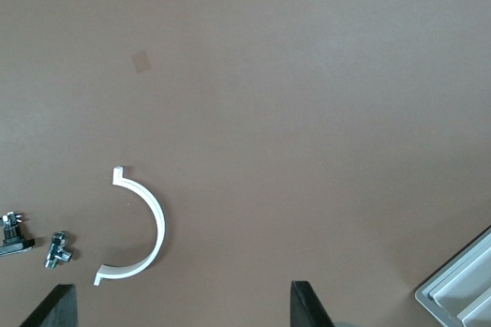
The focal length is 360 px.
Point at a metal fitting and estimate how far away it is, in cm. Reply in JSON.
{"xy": [60, 248], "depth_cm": 57.7}
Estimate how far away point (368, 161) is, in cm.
55.2
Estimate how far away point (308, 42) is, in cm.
53.6
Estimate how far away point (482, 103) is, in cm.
53.4
